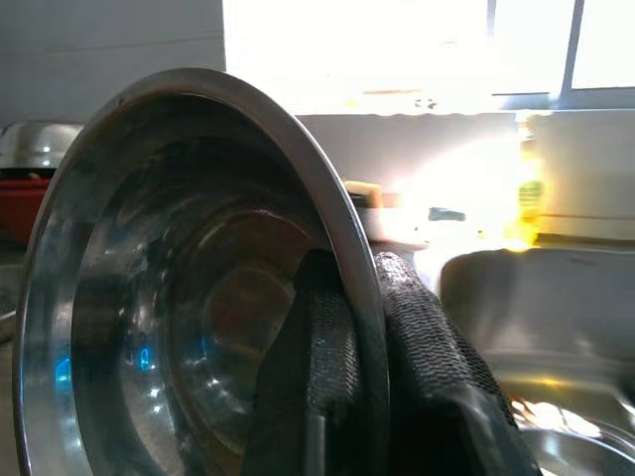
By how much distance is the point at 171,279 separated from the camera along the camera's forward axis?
0.162m

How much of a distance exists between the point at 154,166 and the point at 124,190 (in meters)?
0.018

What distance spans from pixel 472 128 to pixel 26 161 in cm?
65.7

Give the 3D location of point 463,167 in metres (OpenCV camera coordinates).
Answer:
(0.228, -0.106, 0.639)

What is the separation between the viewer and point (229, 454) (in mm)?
142

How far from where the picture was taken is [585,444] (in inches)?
16.73

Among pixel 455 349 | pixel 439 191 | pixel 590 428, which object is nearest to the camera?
pixel 455 349

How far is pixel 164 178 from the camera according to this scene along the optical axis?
0.146m

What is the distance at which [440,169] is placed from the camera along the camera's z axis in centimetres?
65.2

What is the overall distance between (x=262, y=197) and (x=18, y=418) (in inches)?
4.62

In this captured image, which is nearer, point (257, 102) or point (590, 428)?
point (257, 102)

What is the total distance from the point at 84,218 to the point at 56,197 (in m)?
0.013

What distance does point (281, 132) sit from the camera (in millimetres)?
80

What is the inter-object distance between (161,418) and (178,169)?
0.095m

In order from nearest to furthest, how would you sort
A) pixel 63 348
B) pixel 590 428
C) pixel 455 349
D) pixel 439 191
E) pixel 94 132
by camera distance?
pixel 455 349 < pixel 94 132 < pixel 63 348 < pixel 590 428 < pixel 439 191

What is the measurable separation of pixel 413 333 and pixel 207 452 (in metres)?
0.117

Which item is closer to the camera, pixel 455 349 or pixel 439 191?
pixel 455 349

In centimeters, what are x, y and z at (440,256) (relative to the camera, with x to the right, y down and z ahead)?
(14.9, 2.8, 50.0)

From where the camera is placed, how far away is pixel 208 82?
3.68 inches

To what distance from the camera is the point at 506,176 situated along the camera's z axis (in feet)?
2.036

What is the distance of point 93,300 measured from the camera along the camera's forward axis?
0.159 metres

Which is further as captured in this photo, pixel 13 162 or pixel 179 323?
pixel 13 162

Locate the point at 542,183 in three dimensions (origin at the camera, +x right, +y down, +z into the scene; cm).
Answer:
(33.2, -7.4, 59.9)
